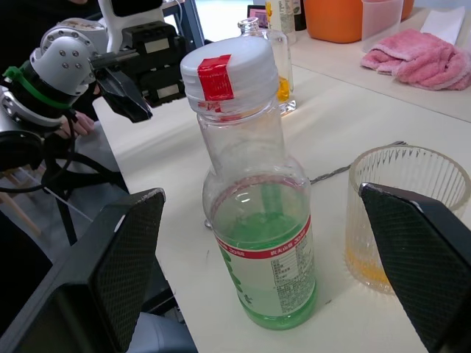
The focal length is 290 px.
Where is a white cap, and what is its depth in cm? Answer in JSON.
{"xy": [251, 73], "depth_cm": 10.7}
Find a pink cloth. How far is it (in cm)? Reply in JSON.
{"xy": [424, 62], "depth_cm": 42.7}
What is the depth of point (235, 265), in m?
0.170
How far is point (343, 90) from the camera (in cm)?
48.2
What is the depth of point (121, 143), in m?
0.492
